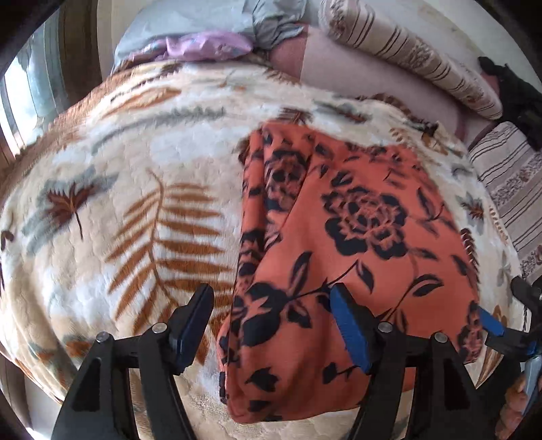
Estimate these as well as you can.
What distance is pixel (x=266, y=148) from the camera at? ~16.9 cm.
Can you measure pixel (x=250, y=410) to pixel (x=100, y=315)? ~11.9 cm.
Estimate how far from the lens pixel (x=154, y=292) is. ~12.4 cm.
